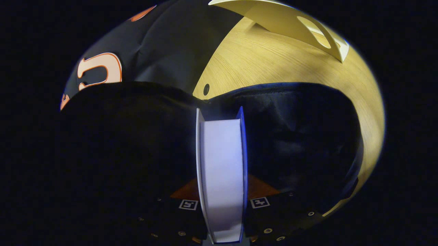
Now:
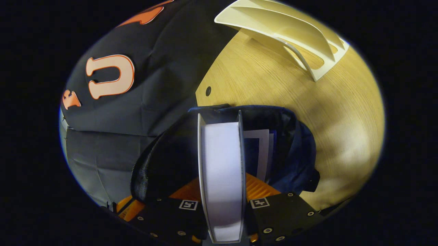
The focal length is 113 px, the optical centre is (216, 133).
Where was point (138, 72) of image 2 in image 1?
[125, 71]
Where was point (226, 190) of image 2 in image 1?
moved
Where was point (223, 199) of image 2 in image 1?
moved
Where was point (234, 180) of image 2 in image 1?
moved
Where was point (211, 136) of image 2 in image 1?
moved
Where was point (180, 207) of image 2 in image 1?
on the gripper
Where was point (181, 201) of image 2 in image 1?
on the gripper
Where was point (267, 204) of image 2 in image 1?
on the gripper
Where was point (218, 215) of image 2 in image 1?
on the gripper
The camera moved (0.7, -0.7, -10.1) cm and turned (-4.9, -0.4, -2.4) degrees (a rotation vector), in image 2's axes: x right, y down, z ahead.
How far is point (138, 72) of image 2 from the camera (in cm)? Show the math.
In image 1: (125, 71)
Lens distortion: too large to triangulate
Estimated depth ≈ 37.1 cm
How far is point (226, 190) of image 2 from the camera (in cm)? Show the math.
In image 1: it moved, so can't triangulate
Estimated depth ≈ 8.7 cm
